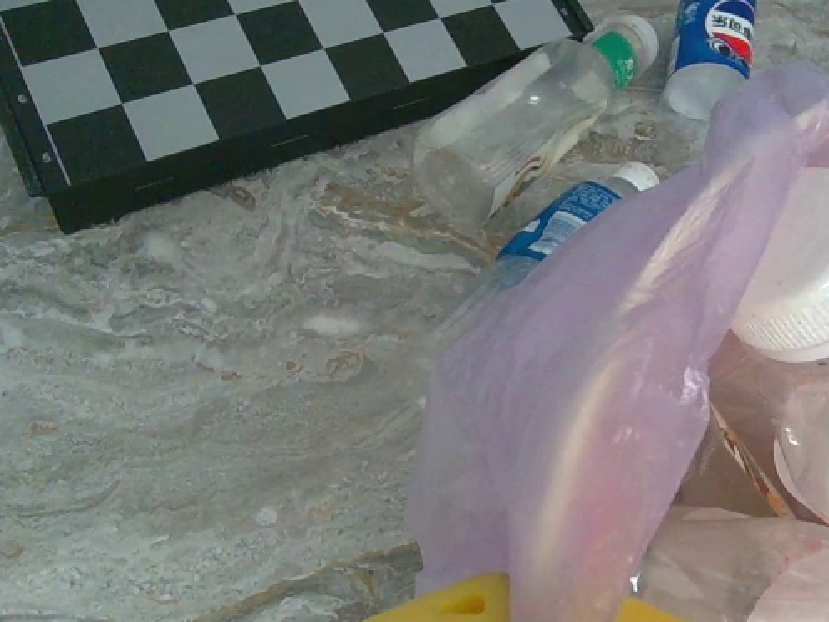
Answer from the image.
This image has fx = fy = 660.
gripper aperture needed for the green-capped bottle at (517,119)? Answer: Roughly 6.4 cm.
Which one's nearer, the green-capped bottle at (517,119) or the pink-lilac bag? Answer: The pink-lilac bag.
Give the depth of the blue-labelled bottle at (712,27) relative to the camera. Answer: Roughly 44.8 cm.
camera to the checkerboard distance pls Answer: Roughly 38.4 cm.
